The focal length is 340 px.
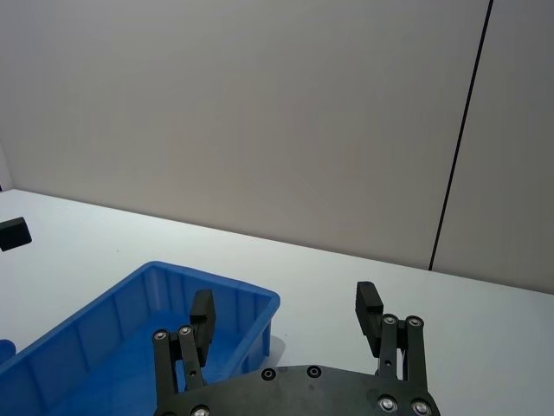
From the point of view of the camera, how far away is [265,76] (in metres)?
0.541

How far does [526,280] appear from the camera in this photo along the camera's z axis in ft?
1.654

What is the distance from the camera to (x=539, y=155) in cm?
44.2

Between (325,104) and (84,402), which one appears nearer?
(84,402)

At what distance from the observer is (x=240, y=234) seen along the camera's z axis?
2.176 feet

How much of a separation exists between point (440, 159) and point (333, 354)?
0.312 metres

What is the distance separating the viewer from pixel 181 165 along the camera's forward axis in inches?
25.94

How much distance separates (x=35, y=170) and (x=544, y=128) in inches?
39.59

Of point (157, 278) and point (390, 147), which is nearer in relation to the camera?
point (157, 278)

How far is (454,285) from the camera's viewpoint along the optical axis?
20.01 inches

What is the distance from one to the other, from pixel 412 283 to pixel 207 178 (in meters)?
0.400

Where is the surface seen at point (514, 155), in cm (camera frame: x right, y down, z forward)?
(32.1, -7.1, 45.3)

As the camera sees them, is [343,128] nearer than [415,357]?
No

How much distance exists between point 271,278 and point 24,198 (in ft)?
2.218

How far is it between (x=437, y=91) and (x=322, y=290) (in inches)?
12.59

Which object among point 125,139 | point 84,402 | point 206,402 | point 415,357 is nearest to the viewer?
point 206,402

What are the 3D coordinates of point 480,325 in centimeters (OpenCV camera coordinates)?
(26.2, 14.9, 43.0)

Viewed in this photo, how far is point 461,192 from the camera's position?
1.626 feet

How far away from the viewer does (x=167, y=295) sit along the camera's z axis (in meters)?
0.427

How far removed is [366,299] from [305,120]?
429mm

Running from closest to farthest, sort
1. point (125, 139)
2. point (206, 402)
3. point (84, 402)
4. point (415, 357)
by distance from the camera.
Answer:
point (206, 402) → point (415, 357) → point (84, 402) → point (125, 139)

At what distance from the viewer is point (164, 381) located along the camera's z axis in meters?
0.118

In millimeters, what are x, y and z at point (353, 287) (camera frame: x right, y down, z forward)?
(115, 116, 502)
